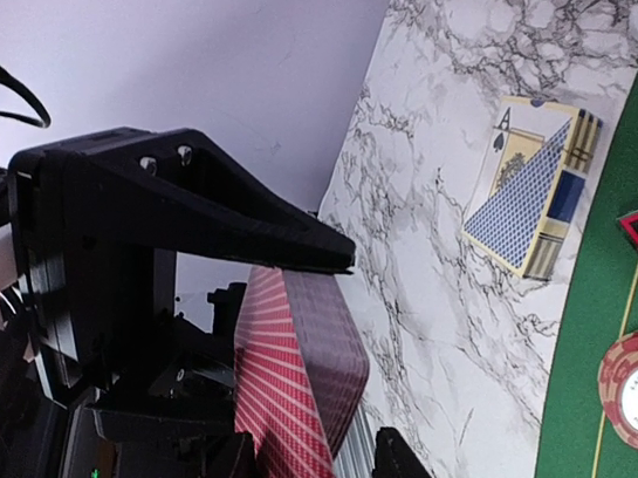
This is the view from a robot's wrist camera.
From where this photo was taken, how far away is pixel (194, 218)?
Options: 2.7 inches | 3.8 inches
3.8 inches
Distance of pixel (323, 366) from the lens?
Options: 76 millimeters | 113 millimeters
76 millimeters
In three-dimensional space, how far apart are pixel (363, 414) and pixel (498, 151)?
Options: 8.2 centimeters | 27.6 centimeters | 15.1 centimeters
27.6 centimeters
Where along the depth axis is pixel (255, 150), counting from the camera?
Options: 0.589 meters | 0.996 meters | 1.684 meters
0.589 meters
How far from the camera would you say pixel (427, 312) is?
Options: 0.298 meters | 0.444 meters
0.298 meters
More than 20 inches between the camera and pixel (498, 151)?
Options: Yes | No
No
